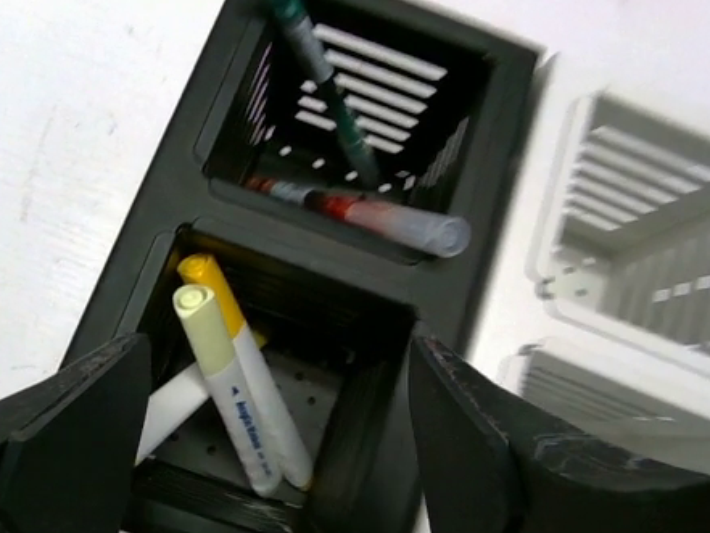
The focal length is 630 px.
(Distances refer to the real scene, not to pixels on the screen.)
Prompt: How far do you reckon the spot at (x=699, y=13) is from the spot at (x=530, y=343)?
Response: 12.7 in

Prompt: In terms of distance from the camera, by what margin does the spot at (x=222, y=73) exceed the spot at (x=482, y=508)?
Response: 4.4 in

Prompt: how far the spot at (x=482, y=508) from the spot at (x=222, y=73)
Response: 6.2 in

Prompt: Is the spot at (x=699, y=13) nearer than 30 in to the camera or not?
Response: yes

Prompt: What's the distance from my viewpoint to the spot at (x=131, y=37)?
Response: 13.3 in

Prompt: Looking at this photo, what's the depth of the spot at (x=530, y=343)?
Response: 7.7 in

